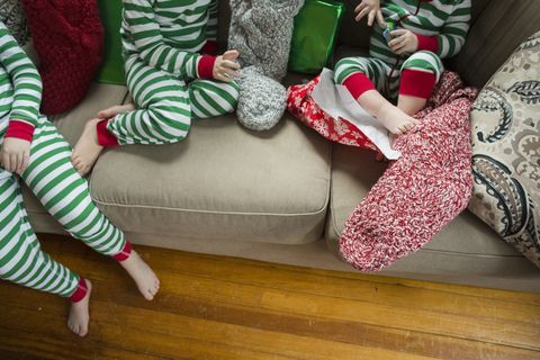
1. Tell me if the red cuff on pajama pant leg at 417,83 is nearer to the camera than 60 centimetres. Return a boolean.
False
2. Give an estimate of the distance between the red knit stocking at 416,183 and the white paper at 351,113. Give it in cm. A rough figure will do. Say it as you would aloud.
Twenty-nine centimetres
3. Say how far the red cuff on pajama pant leg at 417,83 is from pixel 186,165. Give it in cm. A rough figure will do. Say it as you would aloud.
Sixty-three centimetres
4. 360 centimetres — is the white paper closer than that to the camera? Return a boolean.
True
5. Estimate the distance from the camera to the couch cushion at 219,185. Give it in cm. A rough figure will do. Say it as you would aloud.
One hundred fifty centimetres
